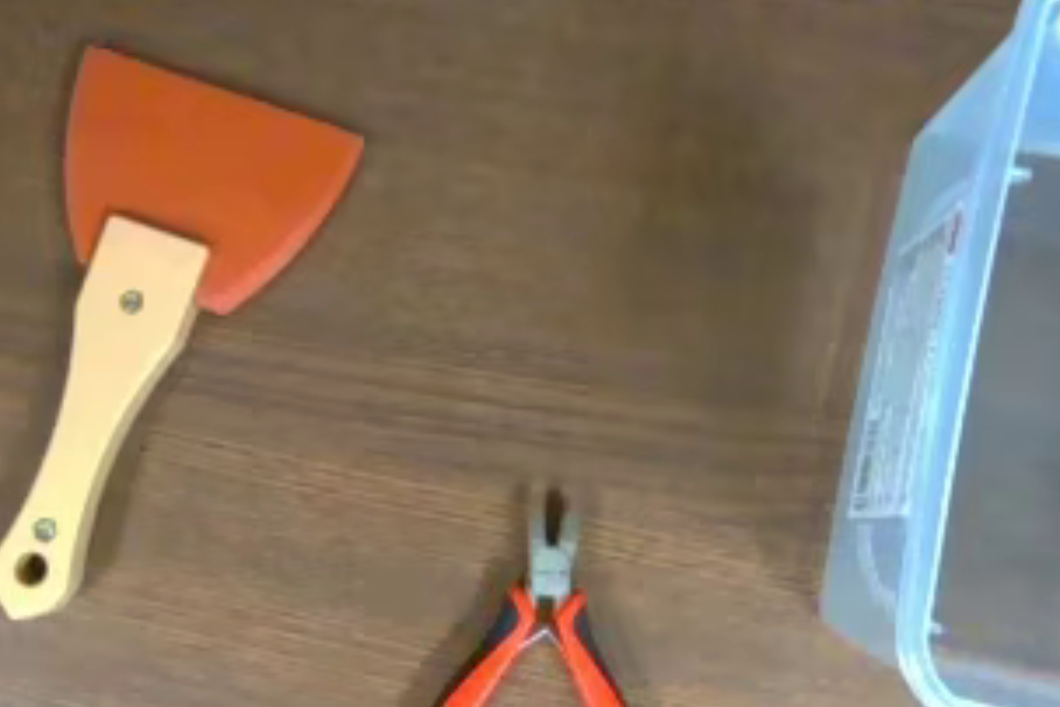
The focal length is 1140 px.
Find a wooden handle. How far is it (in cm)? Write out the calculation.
Pixel: (141, 278)
Opposite edges: (34, 613), (162, 231)
Apparent size = √((162 − 34)² + (613 − 231)²) = 403 px
Real size ≈ 12.5 cm
Depth = focal length × real size / apparent size = 1140 × 12.5 / 403 = 35.4 cm
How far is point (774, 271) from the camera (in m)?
0.358
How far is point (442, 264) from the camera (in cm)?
36.6
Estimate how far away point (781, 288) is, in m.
0.357
